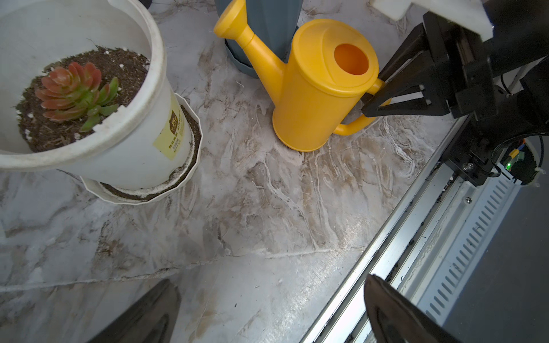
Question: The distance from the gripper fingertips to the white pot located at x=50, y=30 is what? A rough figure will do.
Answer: 11 inches

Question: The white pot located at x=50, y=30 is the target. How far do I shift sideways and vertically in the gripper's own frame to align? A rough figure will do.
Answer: 8 inches left, then 5 inches up

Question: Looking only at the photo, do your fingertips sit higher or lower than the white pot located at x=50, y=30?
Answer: lower

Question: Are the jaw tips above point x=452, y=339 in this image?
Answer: yes

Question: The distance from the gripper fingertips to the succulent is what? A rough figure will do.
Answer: 9 inches

